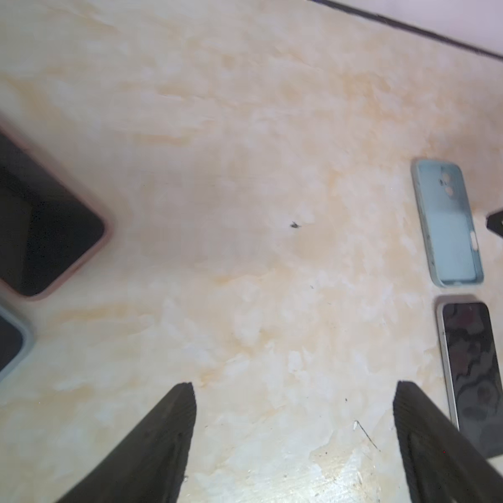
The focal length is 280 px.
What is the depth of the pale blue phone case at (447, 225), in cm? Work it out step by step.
Physical span ≈ 15.2 cm
Edge pixels: (435, 160), (458, 285)
Span in pixels = √((458 − 435)² + (285 − 160)²) = 127 px
Distance from the camera = focal length × physical span / span in pixels = 280 × 15.2 / 127 = 33.5 cm
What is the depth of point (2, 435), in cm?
17.9
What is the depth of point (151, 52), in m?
0.275
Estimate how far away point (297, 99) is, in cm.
32.2
